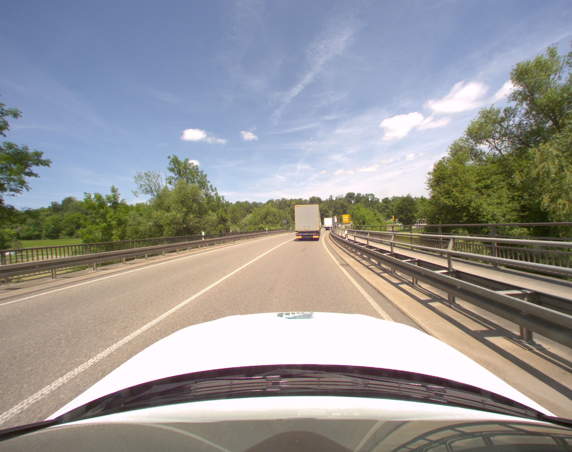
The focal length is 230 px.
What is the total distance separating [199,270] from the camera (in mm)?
8393

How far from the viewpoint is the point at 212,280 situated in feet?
22.0

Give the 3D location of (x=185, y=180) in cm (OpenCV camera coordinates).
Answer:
(-1269, -564, 2909)

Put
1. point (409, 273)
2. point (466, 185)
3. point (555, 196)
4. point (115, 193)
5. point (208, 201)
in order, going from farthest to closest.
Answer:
1. point (208, 201)
2. point (115, 193)
3. point (466, 185)
4. point (555, 196)
5. point (409, 273)

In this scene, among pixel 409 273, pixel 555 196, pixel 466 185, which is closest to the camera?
pixel 409 273

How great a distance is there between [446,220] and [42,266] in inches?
752

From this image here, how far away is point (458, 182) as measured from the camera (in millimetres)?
13689

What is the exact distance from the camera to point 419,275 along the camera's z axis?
433 cm

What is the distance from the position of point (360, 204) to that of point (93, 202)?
2137 inches

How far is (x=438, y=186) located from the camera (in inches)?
696

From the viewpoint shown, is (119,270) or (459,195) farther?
(459,195)

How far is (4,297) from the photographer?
5.33 meters

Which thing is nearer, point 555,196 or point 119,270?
point 119,270

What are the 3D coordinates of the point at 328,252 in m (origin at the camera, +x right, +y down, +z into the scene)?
(2.51, 1.55, 13.20)

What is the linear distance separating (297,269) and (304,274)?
100 centimetres

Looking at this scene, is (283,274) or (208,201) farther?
(208,201)

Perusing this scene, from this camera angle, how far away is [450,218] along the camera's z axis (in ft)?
47.3

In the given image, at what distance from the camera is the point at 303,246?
17388 mm

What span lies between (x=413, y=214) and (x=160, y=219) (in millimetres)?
23849

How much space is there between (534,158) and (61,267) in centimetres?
1928

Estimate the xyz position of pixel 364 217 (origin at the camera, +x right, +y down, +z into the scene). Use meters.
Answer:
(16.64, -1.69, 47.85)

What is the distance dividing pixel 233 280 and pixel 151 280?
256 centimetres

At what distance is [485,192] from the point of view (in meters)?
14.2
